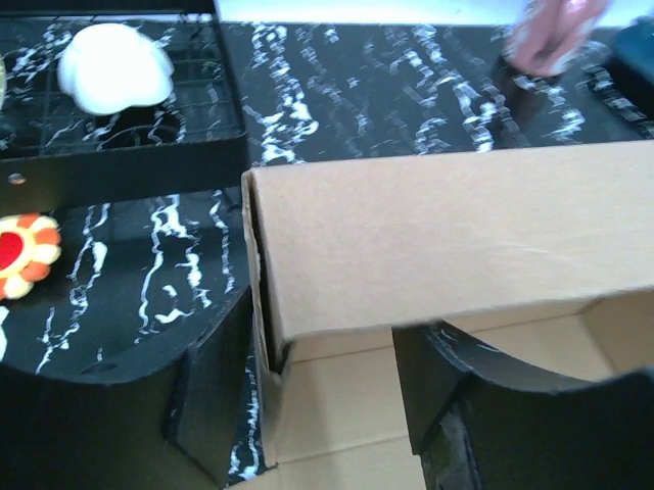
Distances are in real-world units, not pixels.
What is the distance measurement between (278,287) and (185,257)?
0.230m

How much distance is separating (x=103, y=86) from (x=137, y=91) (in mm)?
26

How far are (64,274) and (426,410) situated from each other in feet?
0.949

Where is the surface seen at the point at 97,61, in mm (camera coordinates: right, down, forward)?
(-195, -158, 333)

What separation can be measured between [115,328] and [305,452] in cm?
15.0

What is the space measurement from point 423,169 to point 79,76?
0.340 meters

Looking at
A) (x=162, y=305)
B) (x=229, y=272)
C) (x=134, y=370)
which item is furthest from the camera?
(x=229, y=272)

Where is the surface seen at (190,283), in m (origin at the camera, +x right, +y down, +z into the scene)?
(-0.101, 0.025, 0.293)

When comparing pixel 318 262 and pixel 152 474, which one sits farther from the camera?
pixel 318 262

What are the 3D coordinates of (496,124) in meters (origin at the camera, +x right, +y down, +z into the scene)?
(0.188, -0.140, 0.443)

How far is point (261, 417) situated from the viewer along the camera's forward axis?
246mm

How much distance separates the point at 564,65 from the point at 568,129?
0.336ft

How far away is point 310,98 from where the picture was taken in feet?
1.411

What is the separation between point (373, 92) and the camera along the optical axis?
44.9 cm

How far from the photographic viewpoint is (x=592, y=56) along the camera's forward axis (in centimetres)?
55.6

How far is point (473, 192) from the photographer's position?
12.1cm

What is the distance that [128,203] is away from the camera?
0.326m

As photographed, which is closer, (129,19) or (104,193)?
(104,193)

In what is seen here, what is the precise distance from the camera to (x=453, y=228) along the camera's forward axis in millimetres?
111

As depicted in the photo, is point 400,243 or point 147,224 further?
point 147,224

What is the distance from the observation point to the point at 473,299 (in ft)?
0.322

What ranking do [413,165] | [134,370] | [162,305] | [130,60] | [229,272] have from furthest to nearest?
[130,60] → [229,272] → [162,305] → [413,165] → [134,370]

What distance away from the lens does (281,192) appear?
0.113 meters
